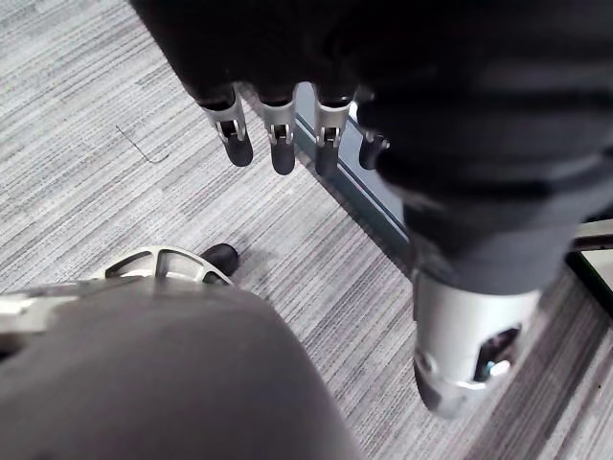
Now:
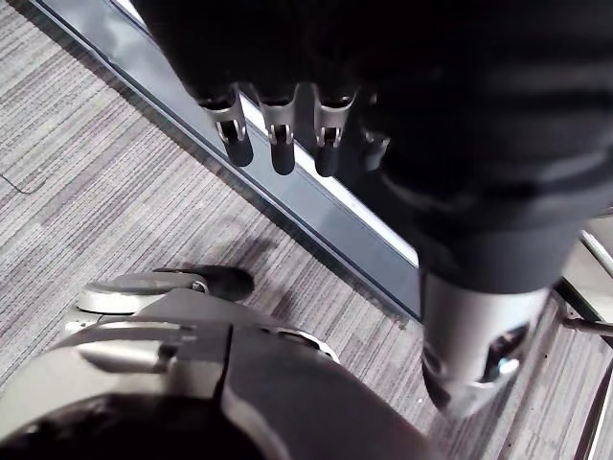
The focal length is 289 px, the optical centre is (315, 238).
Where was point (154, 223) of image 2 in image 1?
[251, 202]
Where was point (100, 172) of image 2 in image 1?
[213, 152]
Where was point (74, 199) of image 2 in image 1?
[190, 173]
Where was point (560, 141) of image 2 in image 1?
on the gripper
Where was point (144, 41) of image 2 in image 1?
hidden
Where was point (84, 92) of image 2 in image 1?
hidden
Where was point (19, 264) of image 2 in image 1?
[140, 221]
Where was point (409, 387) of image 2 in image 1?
hidden
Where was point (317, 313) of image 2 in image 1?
[381, 305]
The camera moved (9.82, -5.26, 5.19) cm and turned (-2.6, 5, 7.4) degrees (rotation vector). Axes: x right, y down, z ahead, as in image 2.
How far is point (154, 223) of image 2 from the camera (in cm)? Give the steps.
Same point in image 1: (251, 202)
Lens distortion: small
Without the rotation = (251, 202) rotated by (2.6, -5, -7.4) degrees = (218, 198)
Disparity in x = 218 - 154 = 64 px
Pixels from centre = 218 - 315 = -97 px
Depth = (focal length × move right - pixels from centre × move ahead) / disparity = (289 × 9.82 - (-97) × 5.19) / 64 = (2837.98 - (-503.43)) / 64 = 3341.41 / 64 = 52.2 cm
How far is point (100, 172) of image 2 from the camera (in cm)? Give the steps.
Same point in image 1: (213, 152)
Lens distortion: small
Without the rotation = (213, 152) rotated by (2.6, -5, -7.4) degrees = (170, 150)
Disparity in x = 170 - 100 = 70 px
Pixels from centre = 170 - 315 = -145 px
Depth = (focal length × move right - pixels from centre × move ahead) / disparity = (289 × 9.82 - (-145) × 5.19) / 70 = (2837.98 - (-752.55)) / 70 = 3590.53 / 70 = 51.3 cm
